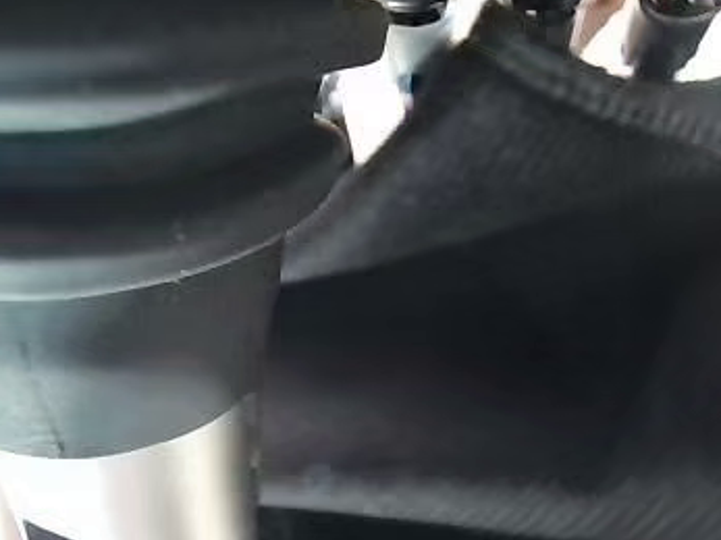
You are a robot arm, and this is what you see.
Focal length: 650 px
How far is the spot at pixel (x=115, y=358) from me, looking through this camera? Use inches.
The depth is 2.6 in.
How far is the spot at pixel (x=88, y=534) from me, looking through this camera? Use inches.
The depth is 3.1 in.
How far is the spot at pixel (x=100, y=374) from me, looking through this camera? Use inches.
The depth is 2.6 in.
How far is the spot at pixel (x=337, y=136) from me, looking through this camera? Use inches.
The depth is 2.8 in.
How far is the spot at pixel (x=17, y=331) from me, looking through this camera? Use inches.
The depth is 2.5 in.
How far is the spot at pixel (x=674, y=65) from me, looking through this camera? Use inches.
The depth is 4.0 in.
